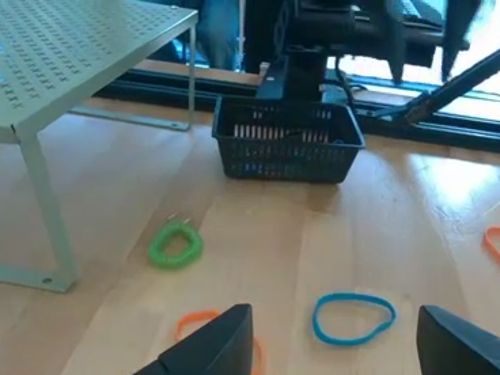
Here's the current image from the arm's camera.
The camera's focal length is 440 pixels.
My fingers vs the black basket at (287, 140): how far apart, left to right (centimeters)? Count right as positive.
-1.8

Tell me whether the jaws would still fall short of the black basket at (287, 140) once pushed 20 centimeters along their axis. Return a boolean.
True

